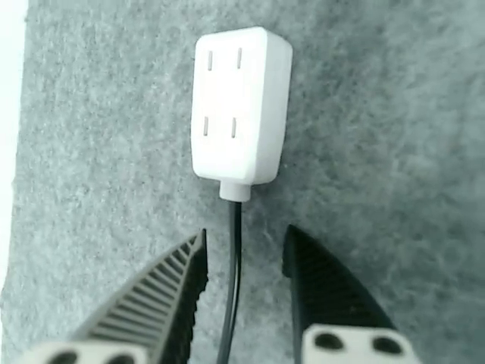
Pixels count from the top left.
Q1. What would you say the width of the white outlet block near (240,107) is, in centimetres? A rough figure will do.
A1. 4 centimetres

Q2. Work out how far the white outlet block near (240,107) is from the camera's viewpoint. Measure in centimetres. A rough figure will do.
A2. 12 centimetres

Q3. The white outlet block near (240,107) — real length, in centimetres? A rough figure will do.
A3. 6 centimetres

